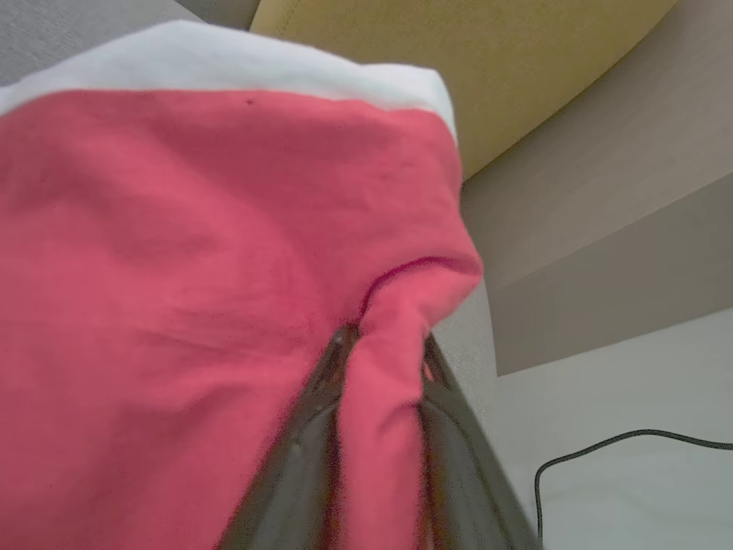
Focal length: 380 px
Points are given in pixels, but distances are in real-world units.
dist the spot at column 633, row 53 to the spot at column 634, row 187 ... 16 cm
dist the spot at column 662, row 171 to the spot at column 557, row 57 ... 14 cm
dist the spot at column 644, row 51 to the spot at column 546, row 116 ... 11 cm
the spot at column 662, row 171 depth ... 32 cm
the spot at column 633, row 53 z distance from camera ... 39 cm
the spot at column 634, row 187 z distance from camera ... 34 cm
